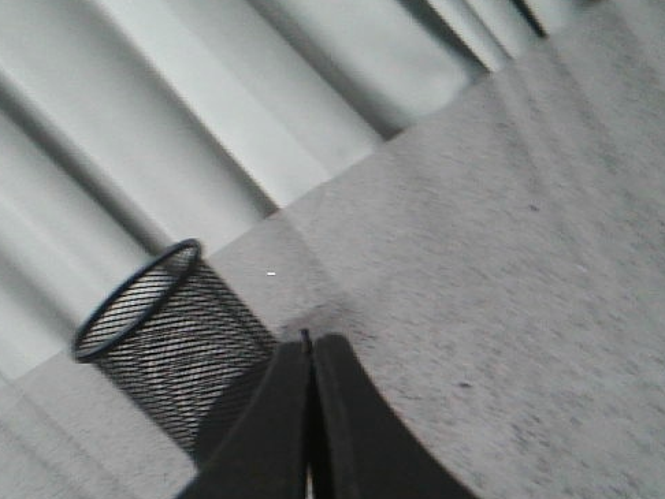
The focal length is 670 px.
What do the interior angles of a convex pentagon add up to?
The interior angles of a convex pentagon add up to 540 degrees.
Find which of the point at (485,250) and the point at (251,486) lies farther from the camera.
In terms of distance to the camera, between the point at (485,250) and the point at (251,486) the larger belongs to the point at (485,250).
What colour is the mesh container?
Black
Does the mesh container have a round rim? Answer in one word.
Yes
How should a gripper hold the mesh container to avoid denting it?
Grip it gently but firmly, without squeezing the thin mesh sides too hard.
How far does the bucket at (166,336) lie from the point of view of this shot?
The bucket at (166,336) sits 332 mm from the camera.
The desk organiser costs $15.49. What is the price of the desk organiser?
$15.49
